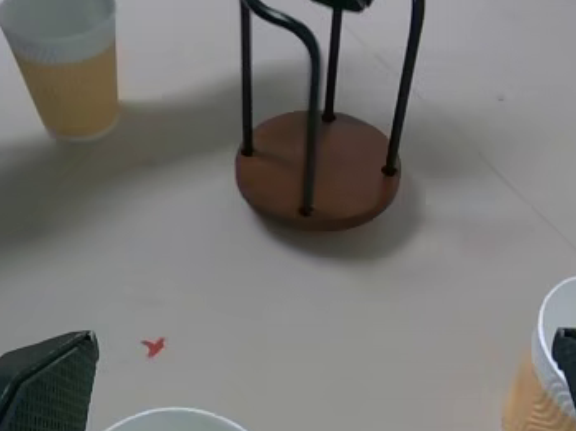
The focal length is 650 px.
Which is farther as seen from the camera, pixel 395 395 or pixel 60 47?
pixel 60 47

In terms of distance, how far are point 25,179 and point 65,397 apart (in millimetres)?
368

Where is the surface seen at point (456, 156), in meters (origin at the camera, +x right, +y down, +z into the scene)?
(0.116, -0.040, 0.464)

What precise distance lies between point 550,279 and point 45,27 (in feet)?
1.191

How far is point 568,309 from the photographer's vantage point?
28.6cm

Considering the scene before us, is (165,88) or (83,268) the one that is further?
(165,88)

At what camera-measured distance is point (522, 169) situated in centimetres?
46.0

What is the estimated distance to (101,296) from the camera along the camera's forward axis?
35.8 centimetres

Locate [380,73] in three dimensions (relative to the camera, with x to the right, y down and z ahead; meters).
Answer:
(0.071, -0.108, 0.526)

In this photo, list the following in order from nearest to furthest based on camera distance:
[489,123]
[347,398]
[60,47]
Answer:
[347,398]
[60,47]
[489,123]

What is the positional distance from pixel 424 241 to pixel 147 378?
0.187 meters

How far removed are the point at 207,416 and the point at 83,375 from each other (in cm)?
14.7

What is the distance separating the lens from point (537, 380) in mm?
271

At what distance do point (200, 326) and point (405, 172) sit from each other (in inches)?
7.15

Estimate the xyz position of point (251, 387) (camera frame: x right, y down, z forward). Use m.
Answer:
(-0.019, 0.088, 0.326)

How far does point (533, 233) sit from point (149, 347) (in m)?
0.247

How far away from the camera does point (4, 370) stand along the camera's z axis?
7.6 centimetres

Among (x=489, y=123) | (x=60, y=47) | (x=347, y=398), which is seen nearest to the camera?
(x=347, y=398)

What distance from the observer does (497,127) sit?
0.490m

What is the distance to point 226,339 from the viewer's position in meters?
0.344

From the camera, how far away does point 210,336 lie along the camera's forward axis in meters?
0.345

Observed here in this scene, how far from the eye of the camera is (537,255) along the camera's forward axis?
404 mm
